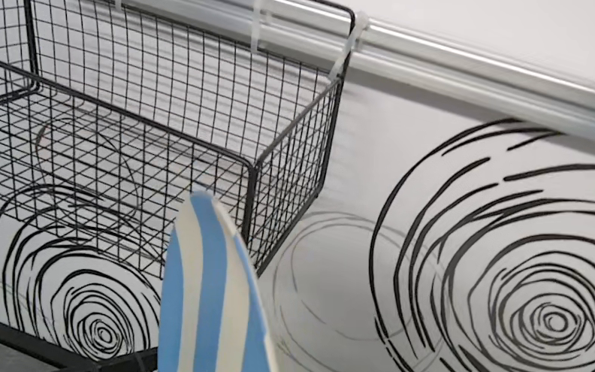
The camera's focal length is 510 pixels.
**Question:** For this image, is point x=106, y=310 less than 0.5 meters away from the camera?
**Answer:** No

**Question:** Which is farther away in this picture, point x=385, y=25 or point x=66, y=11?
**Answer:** Point x=66, y=11

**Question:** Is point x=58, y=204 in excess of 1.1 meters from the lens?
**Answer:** No

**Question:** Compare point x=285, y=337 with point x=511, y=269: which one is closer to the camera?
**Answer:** Point x=511, y=269

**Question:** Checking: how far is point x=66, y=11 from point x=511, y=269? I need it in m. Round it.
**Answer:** 0.41 meters

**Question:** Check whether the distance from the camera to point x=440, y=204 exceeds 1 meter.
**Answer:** No

